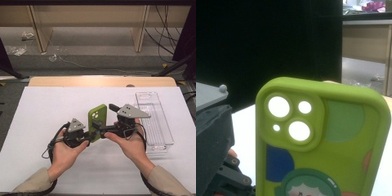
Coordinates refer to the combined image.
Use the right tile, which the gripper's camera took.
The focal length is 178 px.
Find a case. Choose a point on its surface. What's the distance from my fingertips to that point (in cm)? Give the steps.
Where the fingertips would meet: pixel (317, 108), depth ≈ 11.2 cm
Case: pixel (322, 139), depth ≈ 9.9 cm
Forward = object depth − fingertip depth = 9.9 − 11.2 = -1.3 cm
Right of the fingertips ≈ 0.2 cm
Down from the fingertips ≈ 1.6 cm
Distance = √(forward² + right² + down²) = √((-1.3)² + 0.2² + 1.6²) = 2.1 cm
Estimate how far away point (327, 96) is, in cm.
9.0
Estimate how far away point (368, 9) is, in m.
1.766
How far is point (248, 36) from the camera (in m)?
1.090
